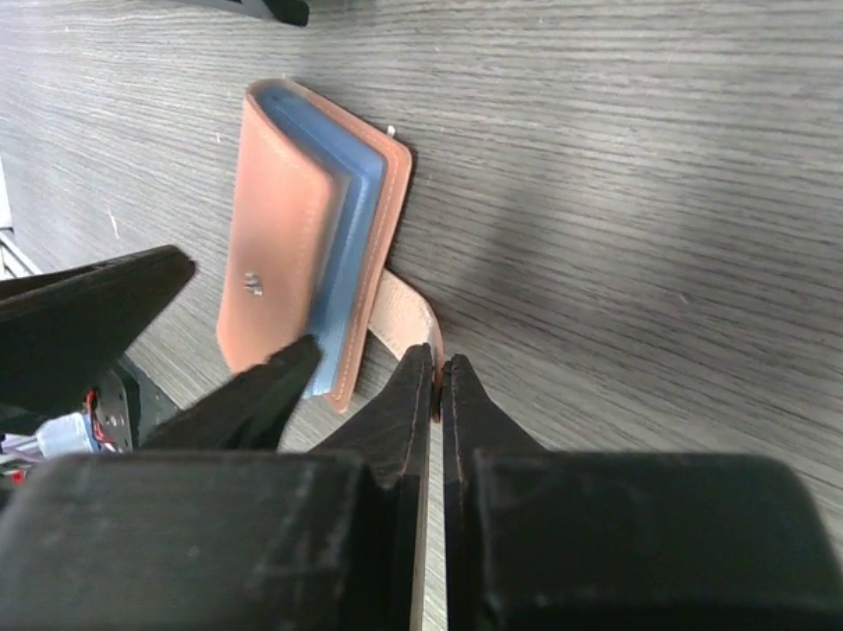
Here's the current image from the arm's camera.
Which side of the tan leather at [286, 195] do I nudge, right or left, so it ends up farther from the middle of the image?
Right.

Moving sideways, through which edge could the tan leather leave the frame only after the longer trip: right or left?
Right.

